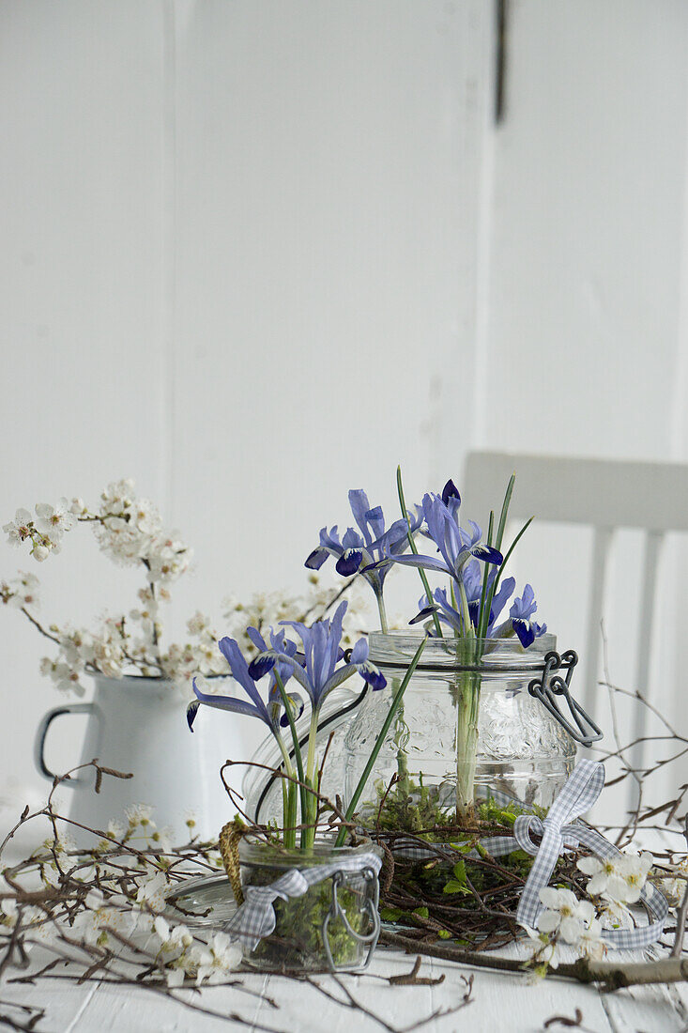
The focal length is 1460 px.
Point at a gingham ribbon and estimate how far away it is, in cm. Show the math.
Location: (552, 847)
Opposite edges: (380, 837), (665, 899)
Size in the image = sqrt((665 - 380)^2 + (899 - 837)^2) = 292 px
Physical size ≈ 15.6 cm
Distance from the camera = focal length * physical size / size in the image = 1460 * 15.6 / 292 = 78.0 cm
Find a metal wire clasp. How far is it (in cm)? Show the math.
Location: (345, 921)
Opposite edges: (345, 971), (363, 868)
Size in the image = sqrt((363 - 345)^2 + (971 - 868)^2) = 105 px
Physical size ≈ 5.3 cm
Distance from the camera = focal length * physical size / size in the image = 1460 * 5.3 / 105 = 73.7 cm
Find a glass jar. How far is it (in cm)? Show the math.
Location: (455, 732)
Opposite edges: (344, 771), (541, 702)
Size in the image = sqrt((541 - 344)^2 + (771 - 702)^2) = 209 px
Physical size ≈ 11.5 cm
Distance from the camera = focal length * physical size / size in the image = 1460 * 11.5 / 209 = 80.3 cm
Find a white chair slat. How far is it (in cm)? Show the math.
Location: (646, 639)
Opposite edges: (635, 766), (654, 531)
Size in the image = sqrt((654 - 635)^2 + (766 - 531)^2) = 236 px
Physical size ≈ 21.8 cm
Distance from the camera = focal length * physical size / size in the image = 1460 * 21.8 / 236 = 134.9 cm
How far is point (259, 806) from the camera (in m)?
0.816
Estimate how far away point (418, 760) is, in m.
0.804
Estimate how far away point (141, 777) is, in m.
0.952
